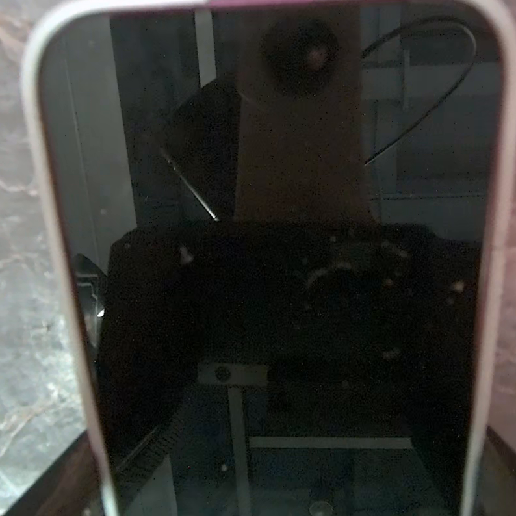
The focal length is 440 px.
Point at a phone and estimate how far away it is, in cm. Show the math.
Position in the image: (271, 128)
Edge pixels: (62, 287), (501, 285)
Span in pixels = sqrt((501 - 62)^2 + (287 - 285)^2) = 439 px
Physical span: about 7.9 cm
Depth = focal length * physical span / span in pixels = 440 * 7.9 / 439 = 7.9 cm
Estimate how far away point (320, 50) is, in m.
0.070
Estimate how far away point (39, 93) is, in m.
0.075
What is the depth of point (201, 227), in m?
0.076
